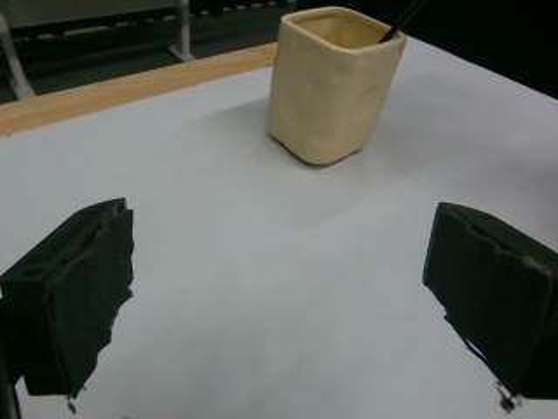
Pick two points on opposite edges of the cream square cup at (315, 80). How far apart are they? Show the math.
Actual size ~ 10.0 cm
Opposite edges: (274, 65), (382, 105)
Apparent size = sqrt((382 - 274)**2 + (105 - 65)**2) = 115 px
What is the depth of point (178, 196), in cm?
31.0
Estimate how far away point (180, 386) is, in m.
0.20
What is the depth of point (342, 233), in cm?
29.5
